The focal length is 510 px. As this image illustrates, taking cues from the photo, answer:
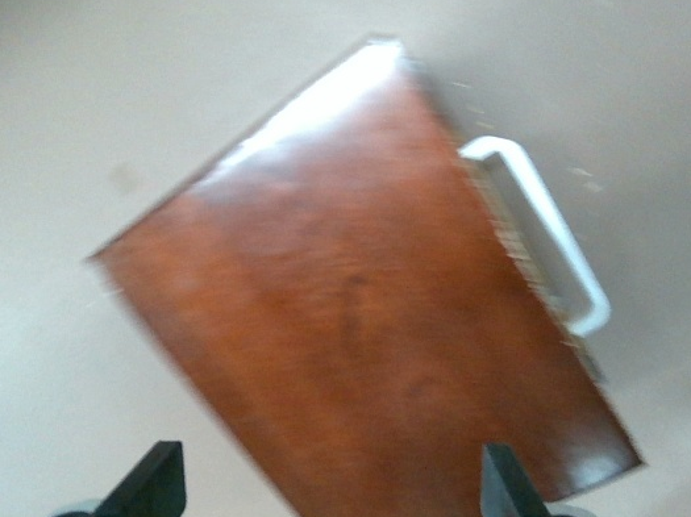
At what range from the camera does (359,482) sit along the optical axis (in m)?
0.386

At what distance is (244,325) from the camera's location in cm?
36.3

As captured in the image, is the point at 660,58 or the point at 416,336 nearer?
the point at 416,336

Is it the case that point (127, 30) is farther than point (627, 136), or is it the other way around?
point (127, 30)

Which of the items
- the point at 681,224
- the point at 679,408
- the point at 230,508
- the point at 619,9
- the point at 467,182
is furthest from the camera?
the point at 230,508

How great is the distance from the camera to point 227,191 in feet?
1.113

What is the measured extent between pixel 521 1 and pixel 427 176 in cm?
26.0

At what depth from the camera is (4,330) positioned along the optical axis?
652mm

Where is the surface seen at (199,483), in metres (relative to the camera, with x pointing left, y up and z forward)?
(0.197, -0.304, 0.673)

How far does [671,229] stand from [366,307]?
1.154 feet

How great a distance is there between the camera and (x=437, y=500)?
1.247 ft

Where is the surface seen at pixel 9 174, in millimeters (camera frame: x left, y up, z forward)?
(385, 96, 591)

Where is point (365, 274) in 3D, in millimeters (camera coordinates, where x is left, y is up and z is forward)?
(-13, -11, 340)

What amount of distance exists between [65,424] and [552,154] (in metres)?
0.689

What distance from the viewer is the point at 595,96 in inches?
18.88

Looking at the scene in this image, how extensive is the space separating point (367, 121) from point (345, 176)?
0.036 m

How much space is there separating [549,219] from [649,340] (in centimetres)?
23.6

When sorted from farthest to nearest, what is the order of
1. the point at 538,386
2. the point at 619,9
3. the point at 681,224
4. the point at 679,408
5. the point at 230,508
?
the point at 230,508 → the point at 679,408 → the point at 681,224 → the point at 619,9 → the point at 538,386

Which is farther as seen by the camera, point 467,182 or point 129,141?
point 129,141

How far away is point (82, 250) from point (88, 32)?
0.782 ft

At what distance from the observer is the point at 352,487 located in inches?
15.27

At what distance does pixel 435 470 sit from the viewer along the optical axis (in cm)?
37.3

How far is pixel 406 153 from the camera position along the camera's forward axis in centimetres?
31.5
